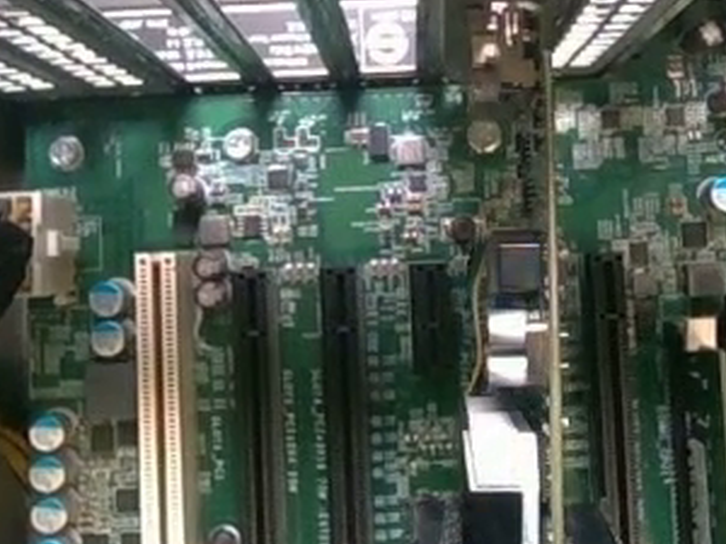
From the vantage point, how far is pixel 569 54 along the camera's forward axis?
198mm

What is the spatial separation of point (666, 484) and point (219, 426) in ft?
0.35

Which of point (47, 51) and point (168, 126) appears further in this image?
point (168, 126)

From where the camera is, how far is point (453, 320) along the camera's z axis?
22.5 cm

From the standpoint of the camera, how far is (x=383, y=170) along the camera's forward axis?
0.23 m

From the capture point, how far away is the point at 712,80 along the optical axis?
22.3 cm

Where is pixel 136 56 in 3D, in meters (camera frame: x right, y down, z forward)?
(-0.046, -0.044, 0.192)

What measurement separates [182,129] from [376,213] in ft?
0.17

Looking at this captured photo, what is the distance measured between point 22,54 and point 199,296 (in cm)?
6.7

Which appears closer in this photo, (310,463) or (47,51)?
(47,51)

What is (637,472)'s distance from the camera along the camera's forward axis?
22.4 cm

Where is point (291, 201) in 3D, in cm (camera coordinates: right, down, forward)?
(-1.7, -1.7, 22.9)

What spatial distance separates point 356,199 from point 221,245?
3.4cm

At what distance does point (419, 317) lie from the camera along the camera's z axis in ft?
0.72

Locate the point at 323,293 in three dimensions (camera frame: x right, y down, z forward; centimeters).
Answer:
(-0.9, 0.5, 22.0)

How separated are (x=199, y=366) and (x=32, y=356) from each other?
0.04 metres

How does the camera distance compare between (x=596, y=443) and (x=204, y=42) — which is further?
(x=596, y=443)

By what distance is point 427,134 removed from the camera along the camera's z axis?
22.7 centimetres

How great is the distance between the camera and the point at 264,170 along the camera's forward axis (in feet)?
0.75

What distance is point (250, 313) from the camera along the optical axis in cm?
22.2

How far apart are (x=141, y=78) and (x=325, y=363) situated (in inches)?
3.04
